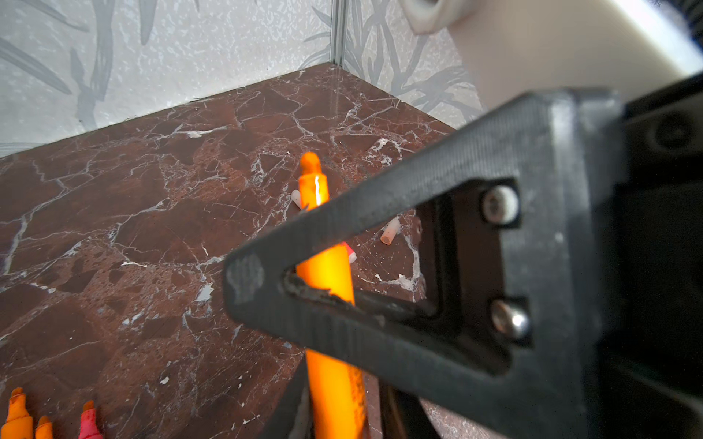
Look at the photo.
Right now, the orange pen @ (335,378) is 0.032 meters from the gripper tips.
